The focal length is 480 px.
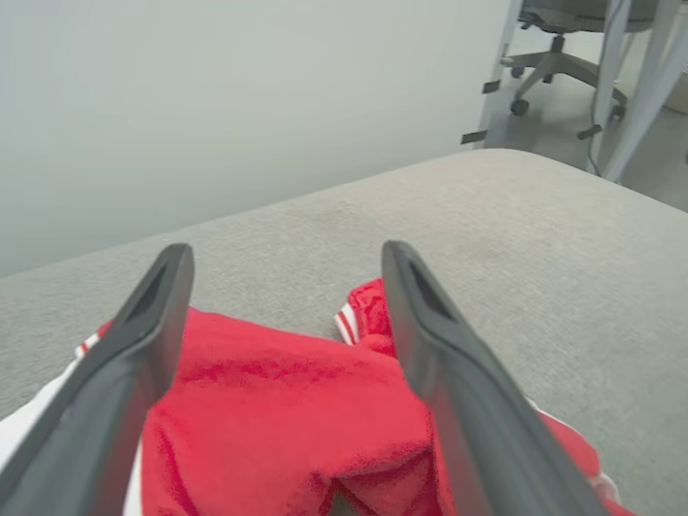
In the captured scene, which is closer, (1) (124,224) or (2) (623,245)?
(2) (623,245)

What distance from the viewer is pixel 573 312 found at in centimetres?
40.1

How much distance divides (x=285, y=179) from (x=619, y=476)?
1.674ft

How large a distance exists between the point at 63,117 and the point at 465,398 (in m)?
0.53

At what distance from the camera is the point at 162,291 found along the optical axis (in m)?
0.09

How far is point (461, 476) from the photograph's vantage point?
0.07 m

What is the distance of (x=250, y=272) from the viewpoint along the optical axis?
0.37 metres

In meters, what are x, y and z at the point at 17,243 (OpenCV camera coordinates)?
(-0.386, -0.016, 0.508)

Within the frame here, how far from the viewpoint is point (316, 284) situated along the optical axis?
365 millimetres

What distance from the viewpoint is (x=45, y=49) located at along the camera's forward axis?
41.7 cm

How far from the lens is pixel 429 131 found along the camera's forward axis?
777 mm

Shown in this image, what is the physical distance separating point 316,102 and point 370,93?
0.09 metres

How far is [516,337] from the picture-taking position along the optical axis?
1.175 feet

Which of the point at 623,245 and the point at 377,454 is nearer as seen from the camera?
the point at 377,454

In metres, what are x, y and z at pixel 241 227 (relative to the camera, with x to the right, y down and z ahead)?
(-0.094, -0.028, 0.425)

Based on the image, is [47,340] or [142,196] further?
[142,196]

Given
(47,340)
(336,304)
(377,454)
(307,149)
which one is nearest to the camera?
(377,454)

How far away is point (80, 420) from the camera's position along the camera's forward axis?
0.211 ft

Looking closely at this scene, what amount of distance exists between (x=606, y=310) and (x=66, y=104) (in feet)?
1.78

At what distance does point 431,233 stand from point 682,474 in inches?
9.68

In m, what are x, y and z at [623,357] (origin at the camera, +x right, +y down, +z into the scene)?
(0.192, 0.068, 0.363)

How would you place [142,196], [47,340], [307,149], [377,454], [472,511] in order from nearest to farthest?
[472,511] → [377,454] → [47,340] → [142,196] → [307,149]

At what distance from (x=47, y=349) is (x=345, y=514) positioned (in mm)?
199
